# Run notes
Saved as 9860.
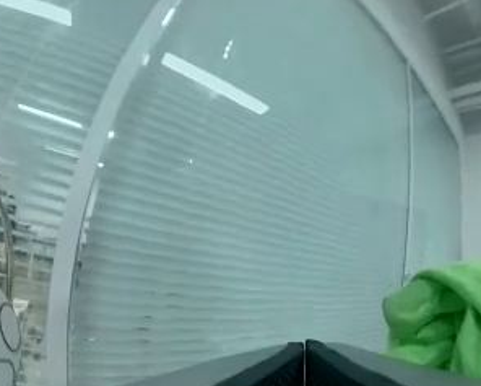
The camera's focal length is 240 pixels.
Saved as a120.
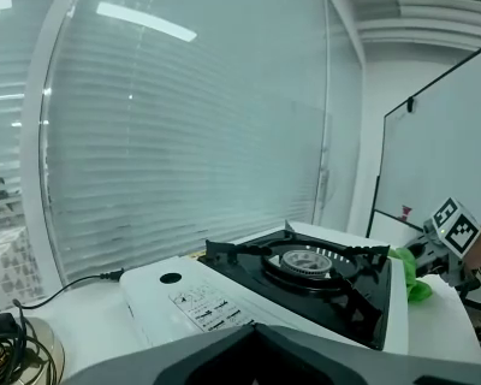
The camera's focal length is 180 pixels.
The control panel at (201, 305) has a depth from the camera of 12.8 cm.
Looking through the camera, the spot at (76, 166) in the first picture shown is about 37.7 cm away.
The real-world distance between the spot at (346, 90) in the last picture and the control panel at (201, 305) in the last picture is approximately 161.4 cm.
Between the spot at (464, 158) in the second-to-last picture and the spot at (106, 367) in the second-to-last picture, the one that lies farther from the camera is the spot at (464, 158) in the second-to-last picture.
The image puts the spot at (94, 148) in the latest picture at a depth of 29.4 cm.
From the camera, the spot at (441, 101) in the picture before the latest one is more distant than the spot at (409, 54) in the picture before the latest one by 24.8 cm.
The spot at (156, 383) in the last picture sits 4.0 cm from the camera.
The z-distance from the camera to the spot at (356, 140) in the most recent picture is 155.4 cm.
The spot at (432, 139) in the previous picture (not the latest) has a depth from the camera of 117.1 cm.
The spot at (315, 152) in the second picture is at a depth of 92.0 cm.
